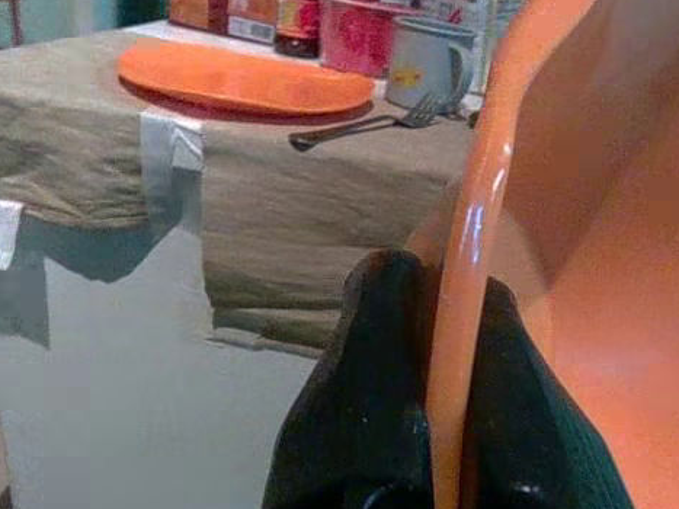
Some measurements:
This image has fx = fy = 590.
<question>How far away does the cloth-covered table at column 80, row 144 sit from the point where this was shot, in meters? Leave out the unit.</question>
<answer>0.438</answer>
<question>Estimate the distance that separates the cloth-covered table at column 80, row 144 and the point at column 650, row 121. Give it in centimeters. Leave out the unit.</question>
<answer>38.9</answer>
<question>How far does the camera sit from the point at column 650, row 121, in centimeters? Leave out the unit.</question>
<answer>16.9</answer>
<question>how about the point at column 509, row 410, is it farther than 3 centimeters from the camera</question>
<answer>Yes.</answer>
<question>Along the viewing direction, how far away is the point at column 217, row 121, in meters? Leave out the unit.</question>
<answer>0.437</answer>
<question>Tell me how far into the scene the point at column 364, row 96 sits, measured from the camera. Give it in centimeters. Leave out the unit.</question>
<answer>52.0</answer>
